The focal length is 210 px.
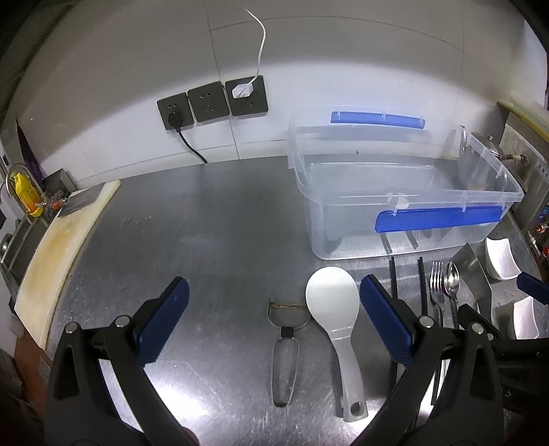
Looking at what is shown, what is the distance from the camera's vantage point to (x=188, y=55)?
34.0 cm

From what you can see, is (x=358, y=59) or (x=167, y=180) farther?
(x=167, y=180)

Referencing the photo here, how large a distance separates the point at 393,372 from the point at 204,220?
396 millimetres

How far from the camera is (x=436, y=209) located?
0.617 ft

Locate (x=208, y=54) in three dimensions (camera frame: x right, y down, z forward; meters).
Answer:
(-0.145, -0.359, 0.344)

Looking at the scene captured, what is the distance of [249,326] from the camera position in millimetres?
247

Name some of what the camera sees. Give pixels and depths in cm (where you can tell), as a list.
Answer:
- white rice paddle (335, 309): 24.0 cm
- cutting board (58, 239)
- peeler (285, 347): 22.3 cm

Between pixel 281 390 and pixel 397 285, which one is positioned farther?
pixel 397 285

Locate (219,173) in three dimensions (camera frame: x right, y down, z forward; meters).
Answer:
(-0.133, -0.110, 0.499)

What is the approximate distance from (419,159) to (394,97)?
191 millimetres

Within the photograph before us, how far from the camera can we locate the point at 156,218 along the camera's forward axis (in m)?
0.42

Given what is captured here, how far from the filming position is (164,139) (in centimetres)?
50.3

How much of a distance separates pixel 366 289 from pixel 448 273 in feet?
0.86

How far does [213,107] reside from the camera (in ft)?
1.43

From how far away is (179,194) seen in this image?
46.2 cm

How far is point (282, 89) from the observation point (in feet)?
1.32

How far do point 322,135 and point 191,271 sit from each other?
0.41 metres

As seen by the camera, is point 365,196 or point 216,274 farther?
point 216,274
